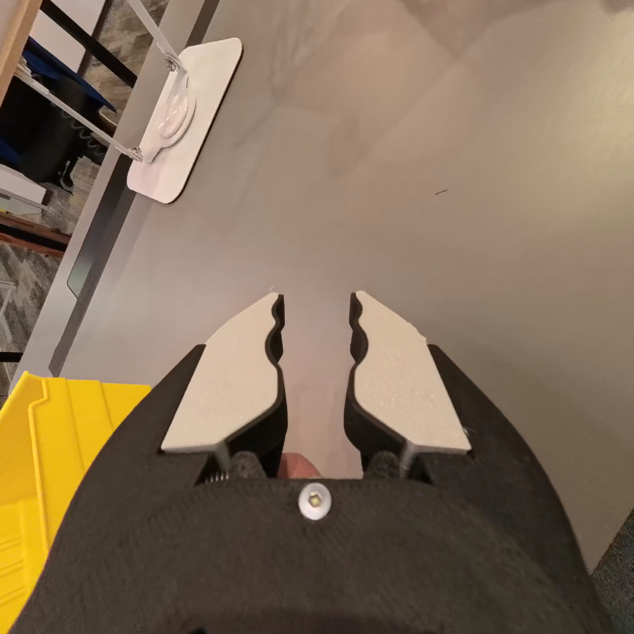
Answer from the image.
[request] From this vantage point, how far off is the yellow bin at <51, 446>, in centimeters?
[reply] about 19.1 cm
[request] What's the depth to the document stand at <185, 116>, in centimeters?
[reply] about 35.5 cm
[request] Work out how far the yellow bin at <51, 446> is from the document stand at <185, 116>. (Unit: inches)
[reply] about 15.6 in
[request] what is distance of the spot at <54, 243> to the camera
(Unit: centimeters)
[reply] about 150.2 cm
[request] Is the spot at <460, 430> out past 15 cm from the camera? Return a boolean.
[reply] false
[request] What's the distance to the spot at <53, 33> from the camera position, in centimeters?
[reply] about 283.5 cm
